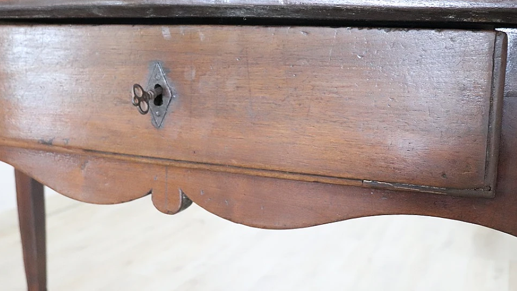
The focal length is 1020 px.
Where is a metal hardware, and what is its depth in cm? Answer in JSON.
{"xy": [153, 95], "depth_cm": 97.6}
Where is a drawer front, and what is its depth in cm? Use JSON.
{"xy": [239, 95], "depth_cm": 95.6}
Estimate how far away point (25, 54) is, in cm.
105.2
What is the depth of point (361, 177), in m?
0.93
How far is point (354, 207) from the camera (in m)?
0.95
